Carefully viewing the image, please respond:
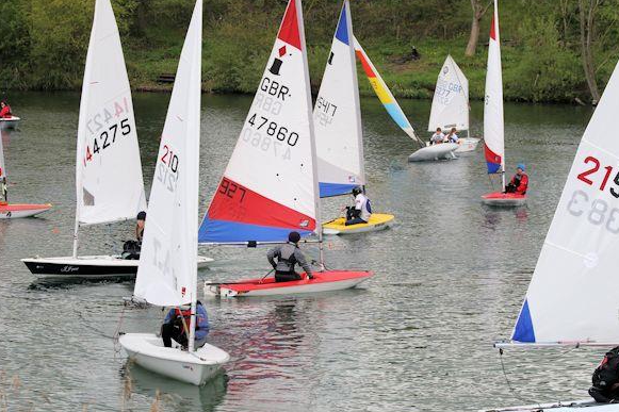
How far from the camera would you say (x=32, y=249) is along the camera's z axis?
143 ft

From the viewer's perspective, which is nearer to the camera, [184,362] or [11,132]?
[184,362]

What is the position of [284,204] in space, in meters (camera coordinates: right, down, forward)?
(-0.73, -0.03, 37.52)

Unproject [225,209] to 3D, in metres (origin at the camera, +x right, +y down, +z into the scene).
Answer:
(-2.52, 0.10, 37.56)

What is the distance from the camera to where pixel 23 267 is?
1609 inches

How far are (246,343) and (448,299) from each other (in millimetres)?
7856

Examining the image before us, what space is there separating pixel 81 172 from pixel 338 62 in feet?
39.8

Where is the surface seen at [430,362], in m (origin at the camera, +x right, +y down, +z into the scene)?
(2.98, 3.85, 30.64)

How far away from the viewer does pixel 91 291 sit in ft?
123

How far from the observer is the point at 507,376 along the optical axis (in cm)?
2943

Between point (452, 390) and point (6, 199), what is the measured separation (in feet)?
92.6

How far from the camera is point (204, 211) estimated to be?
1993 inches

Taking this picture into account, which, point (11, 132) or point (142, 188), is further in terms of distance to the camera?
point (11, 132)

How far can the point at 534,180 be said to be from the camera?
62.2 metres

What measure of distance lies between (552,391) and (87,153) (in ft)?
58.7

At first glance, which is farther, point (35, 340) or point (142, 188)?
point (142, 188)

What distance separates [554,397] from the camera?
90.9ft

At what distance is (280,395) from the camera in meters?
27.9

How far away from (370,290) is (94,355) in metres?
10.4

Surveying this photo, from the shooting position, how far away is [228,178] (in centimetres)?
3768

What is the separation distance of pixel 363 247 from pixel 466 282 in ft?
21.0

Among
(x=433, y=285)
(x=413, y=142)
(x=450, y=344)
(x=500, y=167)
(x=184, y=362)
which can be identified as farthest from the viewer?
(x=413, y=142)

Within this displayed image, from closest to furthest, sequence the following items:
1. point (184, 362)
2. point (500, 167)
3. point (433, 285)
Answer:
point (184, 362) → point (433, 285) → point (500, 167)
